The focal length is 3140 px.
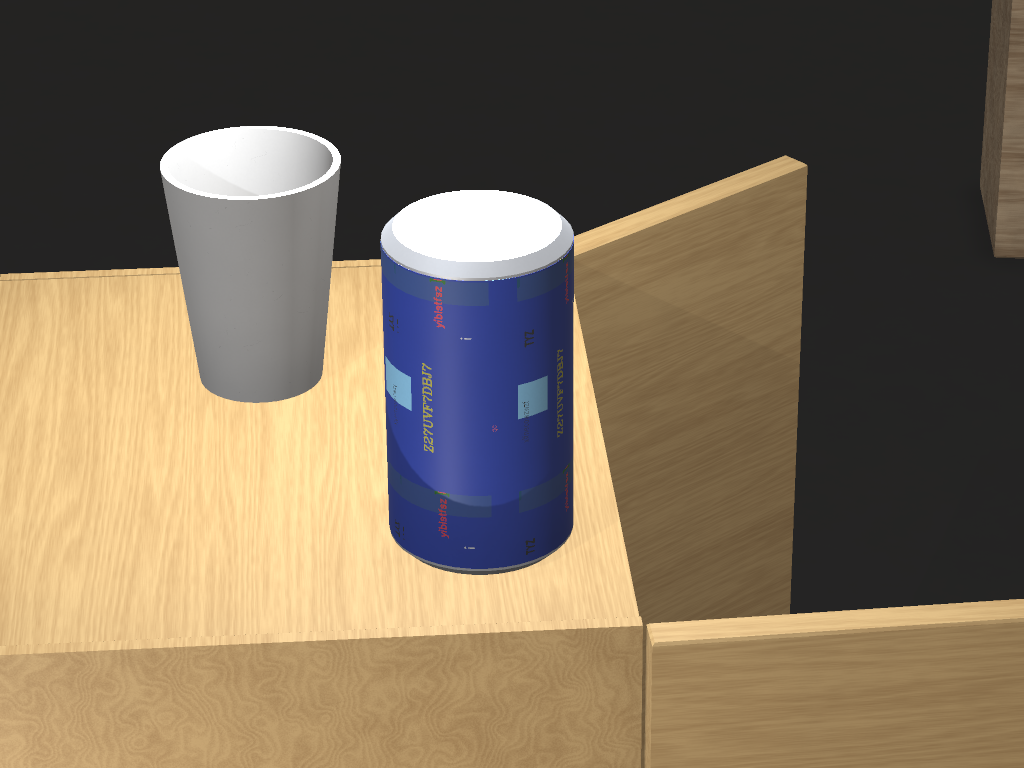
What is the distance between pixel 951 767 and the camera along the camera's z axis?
1102 millimetres

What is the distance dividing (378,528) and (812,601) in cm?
236.7

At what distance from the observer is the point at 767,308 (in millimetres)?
1431

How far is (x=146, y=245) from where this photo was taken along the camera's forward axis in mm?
4277

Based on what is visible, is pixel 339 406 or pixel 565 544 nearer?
pixel 565 544

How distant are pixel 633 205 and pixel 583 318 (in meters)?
3.038

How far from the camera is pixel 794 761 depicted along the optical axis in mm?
1094

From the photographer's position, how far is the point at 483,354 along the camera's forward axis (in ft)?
3.473

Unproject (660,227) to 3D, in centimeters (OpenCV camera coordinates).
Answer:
(6.4, -6.8, 136.3)

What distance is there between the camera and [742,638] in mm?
1068

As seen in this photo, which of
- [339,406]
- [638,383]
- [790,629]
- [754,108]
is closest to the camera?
[790,629]

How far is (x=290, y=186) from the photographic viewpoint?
1229 mm

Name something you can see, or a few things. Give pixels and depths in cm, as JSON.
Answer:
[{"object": "can", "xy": [479, 380], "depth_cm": 106.3}]

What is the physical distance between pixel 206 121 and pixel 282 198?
3.515 meters

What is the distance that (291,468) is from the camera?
117.2 cm

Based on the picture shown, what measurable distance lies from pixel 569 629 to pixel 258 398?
0.202 m

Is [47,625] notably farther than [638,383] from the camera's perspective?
No

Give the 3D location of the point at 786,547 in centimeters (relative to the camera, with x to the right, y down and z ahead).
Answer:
(13.1, 7.8, 150.5)
